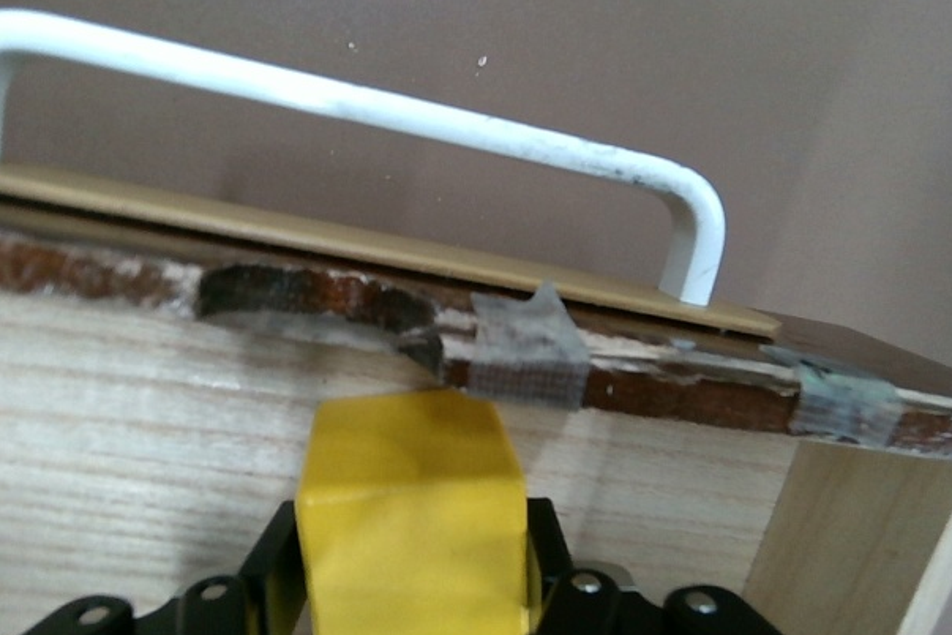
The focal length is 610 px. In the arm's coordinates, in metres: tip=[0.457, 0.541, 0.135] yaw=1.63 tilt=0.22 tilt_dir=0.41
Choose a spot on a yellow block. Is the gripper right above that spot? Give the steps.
Yellow block: pixel (406, 531)
Where the gripper would land: (416, 526)
Offset right in the image ≈ -0.002 m
Offset up in the image ≈ 0.018 m
Image right, in the arm's axes = (cos(yaw), sin(yaw)) = (cos(1.63), sin(1.63)) = (-0.059, 0.998)
Image up, in the arm's axes = (-sin(yaw), cos(yaw)) = (-0.998, -0.059)
Move = offset right × image right + offset up × image up = -0.002 × (-0.059, 0.998) + 0.018 × (-0.998, -0.059) = (-0.018, -0.003) m
Target = tip + move = (0.457, 0.541) + (-0.018, -0.003) = (0.439, 0.538) m
Distance to move = √((-0.018)² + (-0.003)²) = 0.018 m
Lined up (within 0.02 m)? 0.018 < 0.02, so yes
